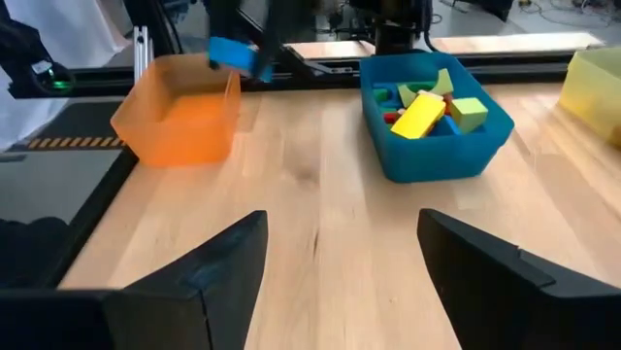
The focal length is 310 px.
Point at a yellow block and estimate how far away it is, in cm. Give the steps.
Location: (412, 125)
Opposite edges: (408, 108), (431, 128)
Size in the image = √((431 − 408)² + (128 − 108)²) = 30 px
Physical size ≈ 3.1 cm
Distance = focal length × physical size / size in the image = 310 × 3.1 / 30 = 32.0 cm
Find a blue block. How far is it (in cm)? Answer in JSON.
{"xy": [231, 52], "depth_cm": 20.3}
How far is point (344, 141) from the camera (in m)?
0.40
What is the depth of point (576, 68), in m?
0.40
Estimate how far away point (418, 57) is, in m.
0.42
